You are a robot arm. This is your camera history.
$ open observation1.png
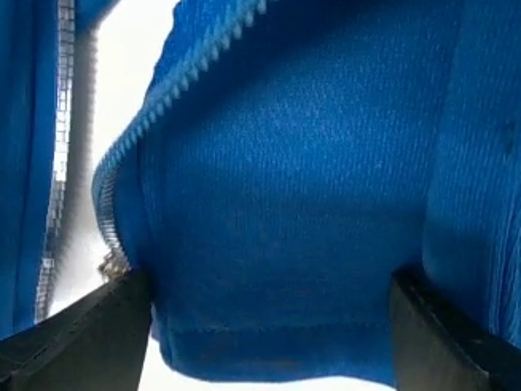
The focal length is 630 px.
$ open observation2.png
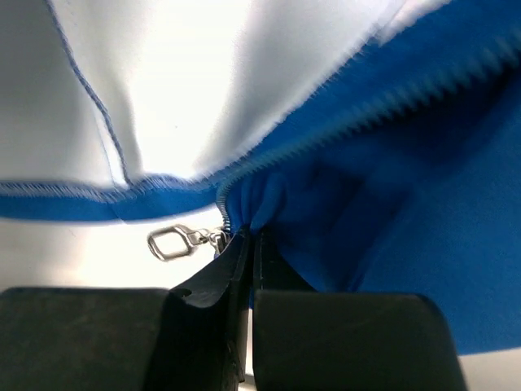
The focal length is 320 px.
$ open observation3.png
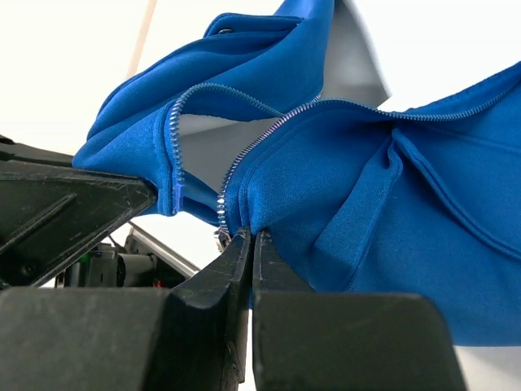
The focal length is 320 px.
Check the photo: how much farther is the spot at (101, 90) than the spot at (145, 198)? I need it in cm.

Approximately 53.2 cm.

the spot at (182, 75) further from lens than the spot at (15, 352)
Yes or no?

Yes.

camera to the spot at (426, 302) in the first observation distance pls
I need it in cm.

That's 11.8 cm.

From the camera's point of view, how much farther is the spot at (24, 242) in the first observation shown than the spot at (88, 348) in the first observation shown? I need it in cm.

Estimated 3.6 cm.

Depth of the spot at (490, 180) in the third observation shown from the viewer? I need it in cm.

The camera is 21.6 cm from the spot at (490, 180) in the third observation shown.

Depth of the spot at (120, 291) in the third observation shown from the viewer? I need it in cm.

3.4 cm, roughly.

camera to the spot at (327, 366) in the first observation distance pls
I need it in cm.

It's roughly 15.0 cm from the lens.

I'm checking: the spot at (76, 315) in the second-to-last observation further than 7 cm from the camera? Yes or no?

No.

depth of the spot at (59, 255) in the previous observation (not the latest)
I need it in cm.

Roughly 16.5 cm from the viewpoint.

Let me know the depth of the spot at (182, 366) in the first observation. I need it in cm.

The camera is 15.4 cm from the spot at (182, 366) in the first observation.

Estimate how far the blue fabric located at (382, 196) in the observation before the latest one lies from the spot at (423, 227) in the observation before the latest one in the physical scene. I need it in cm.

Straight line: 2.2 cm.

